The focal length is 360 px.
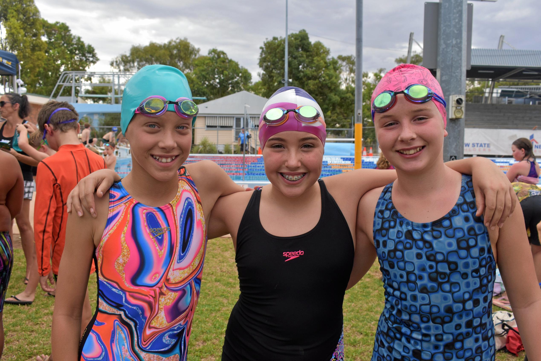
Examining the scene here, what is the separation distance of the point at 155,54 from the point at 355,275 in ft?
188

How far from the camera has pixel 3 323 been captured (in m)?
4.54

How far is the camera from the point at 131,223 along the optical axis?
72.0 inches

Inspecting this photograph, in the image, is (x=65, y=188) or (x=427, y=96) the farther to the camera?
(x=65, y=188)

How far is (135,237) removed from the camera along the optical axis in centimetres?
181

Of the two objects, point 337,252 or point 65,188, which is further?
point 65,188

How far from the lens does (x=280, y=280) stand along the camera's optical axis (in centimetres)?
186

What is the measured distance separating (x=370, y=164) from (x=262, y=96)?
92.0 ft

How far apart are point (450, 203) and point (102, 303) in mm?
1819

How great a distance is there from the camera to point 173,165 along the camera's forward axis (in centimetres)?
186

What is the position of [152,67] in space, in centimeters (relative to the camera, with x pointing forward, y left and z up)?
(194, 64, 61)

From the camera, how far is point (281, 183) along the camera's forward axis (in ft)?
6.21

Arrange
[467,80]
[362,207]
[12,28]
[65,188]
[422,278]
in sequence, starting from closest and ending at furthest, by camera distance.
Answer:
[422,278] → [362,207] → [65,188] → [12,28] → [467,80]

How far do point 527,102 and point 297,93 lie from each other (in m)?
44.5

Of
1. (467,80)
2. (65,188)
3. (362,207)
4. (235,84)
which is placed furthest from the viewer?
(235,84)

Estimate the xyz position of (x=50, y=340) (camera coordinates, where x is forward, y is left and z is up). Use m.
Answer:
(4.26, 2.63, -1.92)

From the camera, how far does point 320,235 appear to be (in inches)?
75.3

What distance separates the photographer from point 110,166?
960 centimetres

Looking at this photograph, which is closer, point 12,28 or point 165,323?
point 165,323

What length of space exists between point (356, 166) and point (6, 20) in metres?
37.9

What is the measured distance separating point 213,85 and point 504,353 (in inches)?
2020

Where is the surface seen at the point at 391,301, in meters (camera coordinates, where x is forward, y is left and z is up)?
(1.83, -0.62, -0.62)

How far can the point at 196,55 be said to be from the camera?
56.2m
